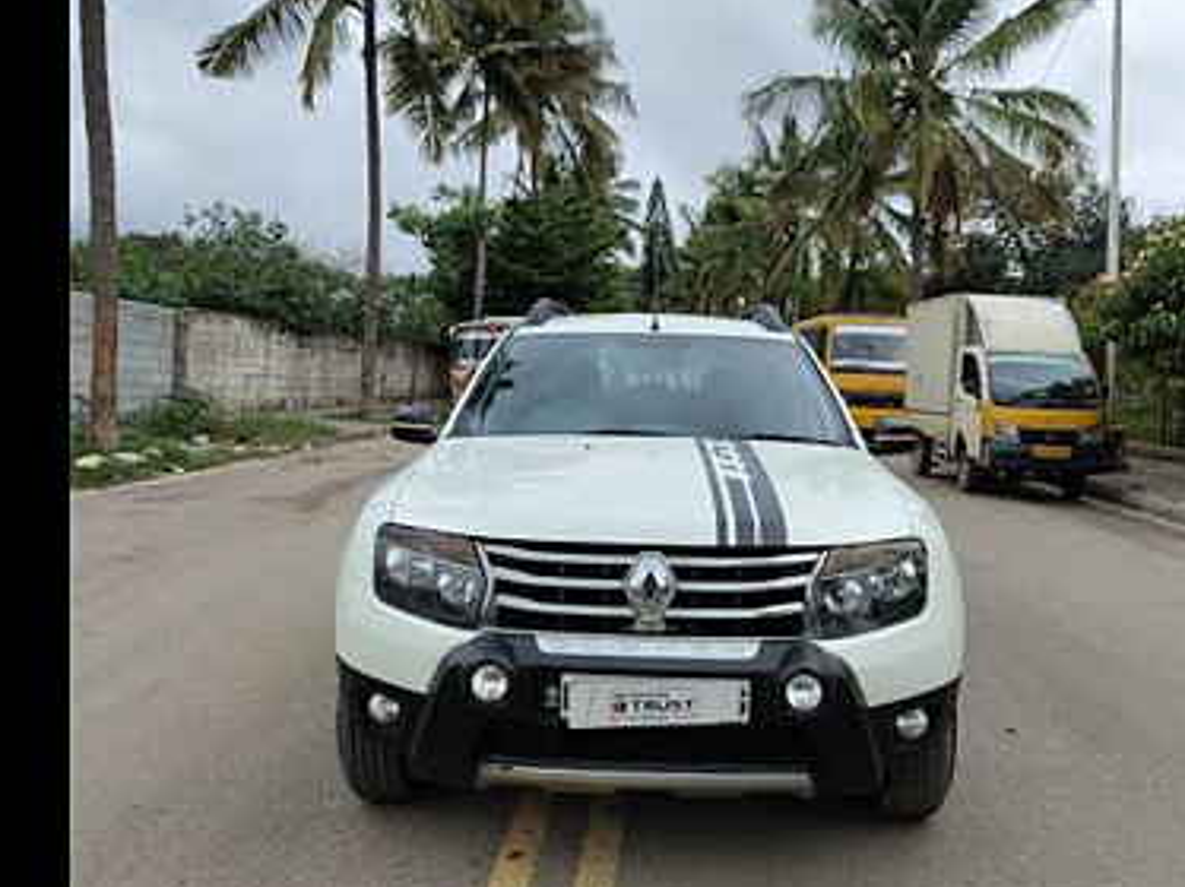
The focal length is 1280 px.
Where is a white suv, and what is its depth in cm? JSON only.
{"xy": [647, 581], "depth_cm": 358.0}
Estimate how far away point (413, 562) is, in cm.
372.8
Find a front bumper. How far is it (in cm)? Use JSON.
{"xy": [651, 752], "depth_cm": 350.6}
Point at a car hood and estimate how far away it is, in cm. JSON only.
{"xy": [657, 489], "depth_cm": 394.9}
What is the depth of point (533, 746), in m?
3.53
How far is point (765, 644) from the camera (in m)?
3.56
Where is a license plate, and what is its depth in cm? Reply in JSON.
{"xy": [654, 701], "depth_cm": 348.0}
